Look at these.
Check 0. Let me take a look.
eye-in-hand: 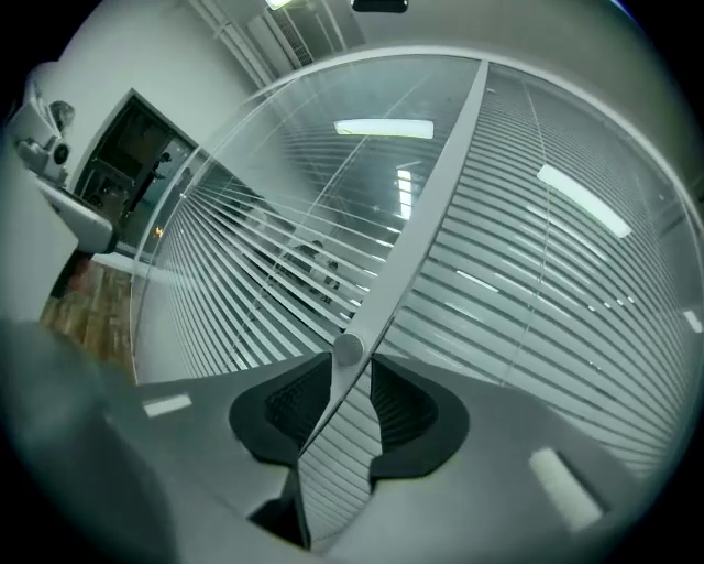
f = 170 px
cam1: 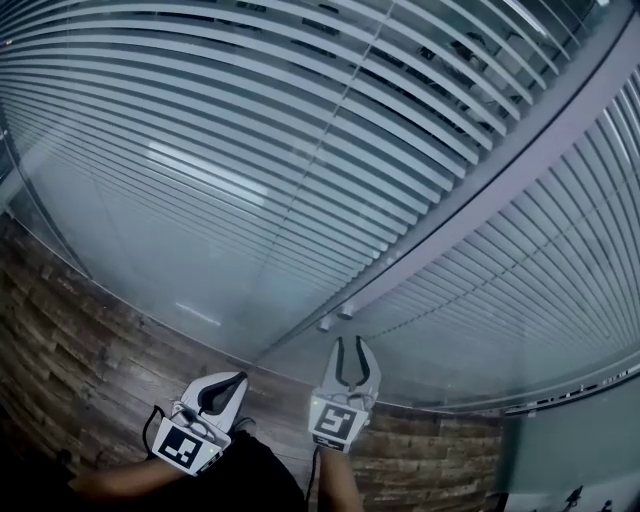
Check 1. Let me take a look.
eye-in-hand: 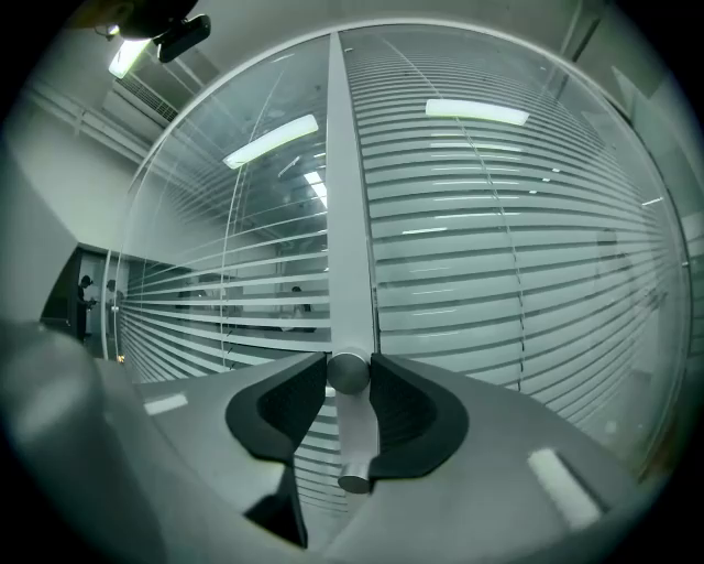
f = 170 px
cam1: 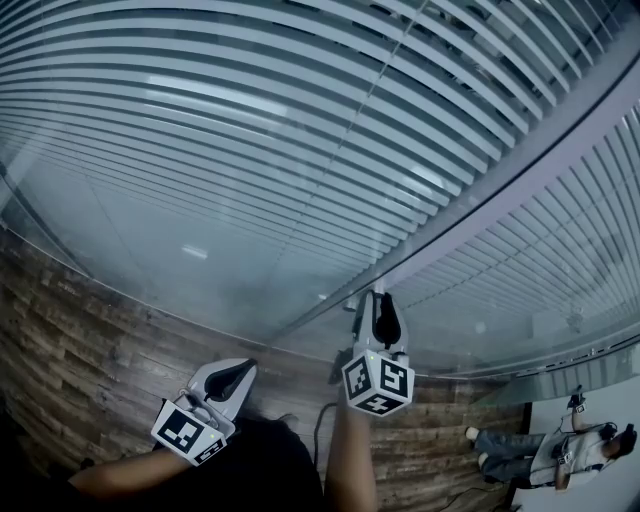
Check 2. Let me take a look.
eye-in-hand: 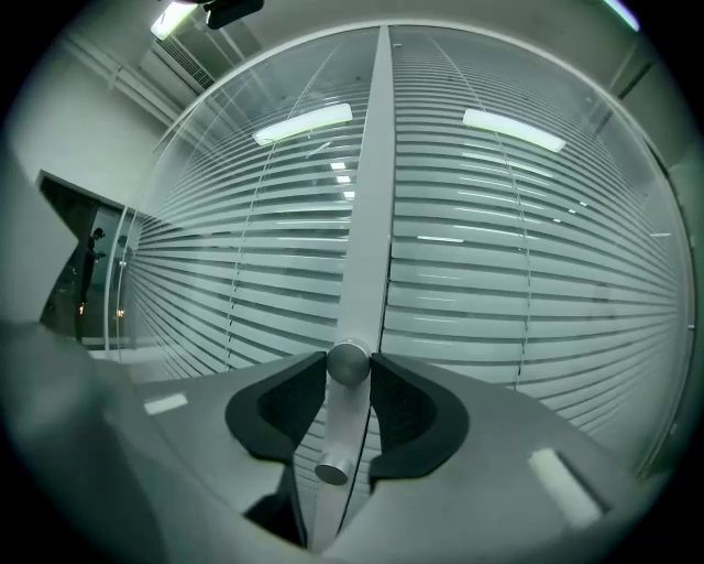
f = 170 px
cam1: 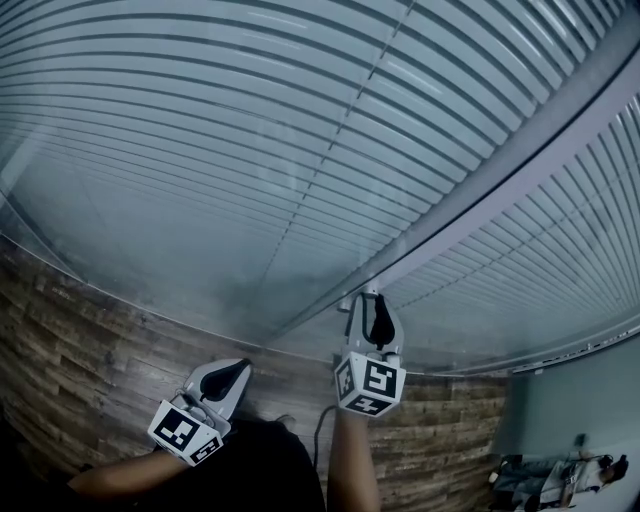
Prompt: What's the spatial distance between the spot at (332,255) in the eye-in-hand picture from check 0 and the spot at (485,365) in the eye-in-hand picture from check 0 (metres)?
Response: about 0.245 m

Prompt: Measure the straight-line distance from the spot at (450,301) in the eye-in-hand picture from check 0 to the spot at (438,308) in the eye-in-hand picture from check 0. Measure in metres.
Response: about 0.017 m

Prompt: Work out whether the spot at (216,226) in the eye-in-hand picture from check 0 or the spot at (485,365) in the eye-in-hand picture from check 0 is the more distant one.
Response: the spot at (216,226) in the eye-in-hand picture from check 0

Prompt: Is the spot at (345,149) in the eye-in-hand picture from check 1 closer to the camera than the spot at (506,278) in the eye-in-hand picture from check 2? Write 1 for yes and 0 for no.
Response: 0

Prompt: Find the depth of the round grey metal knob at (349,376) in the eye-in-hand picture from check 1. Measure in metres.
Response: about 0.115 m

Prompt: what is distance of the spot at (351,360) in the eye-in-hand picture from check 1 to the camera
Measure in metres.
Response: about 0.116 m

